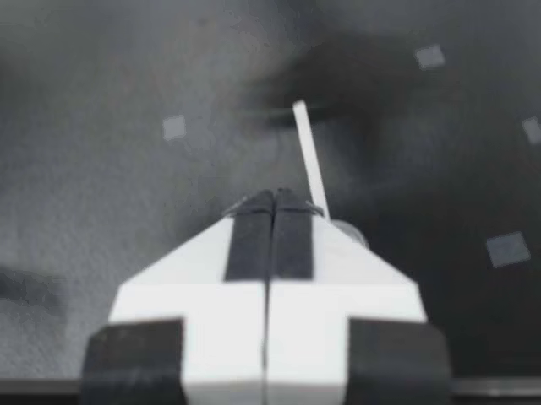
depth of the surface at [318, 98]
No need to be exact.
About 43 centimeters.
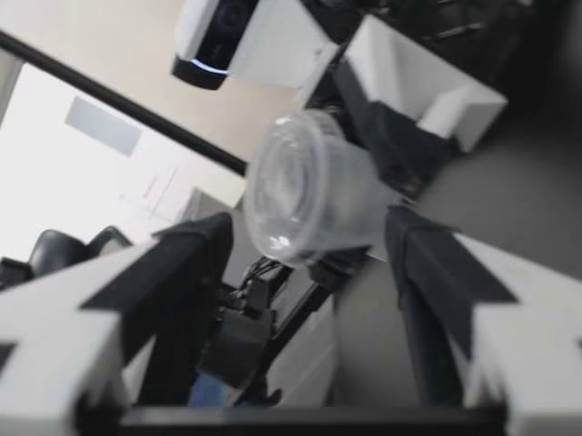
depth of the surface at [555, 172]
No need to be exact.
About 44 centimeters.
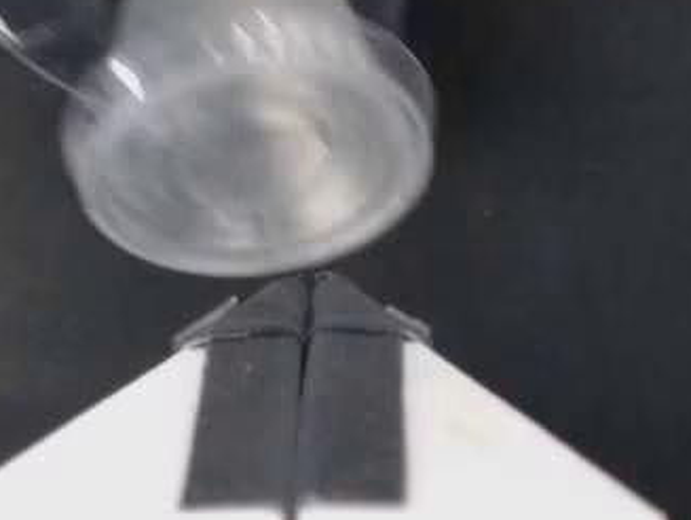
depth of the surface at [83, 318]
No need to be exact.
About 23 centimeters.
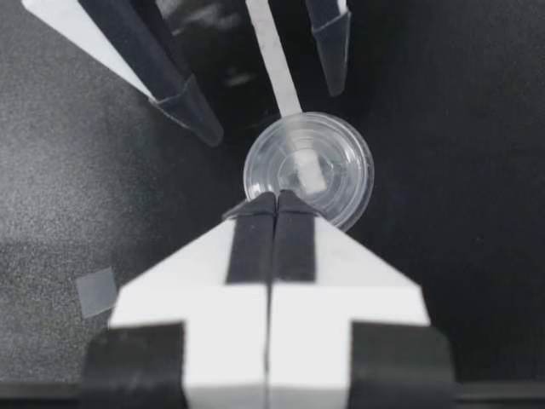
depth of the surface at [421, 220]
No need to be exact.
About 21 centimeters.
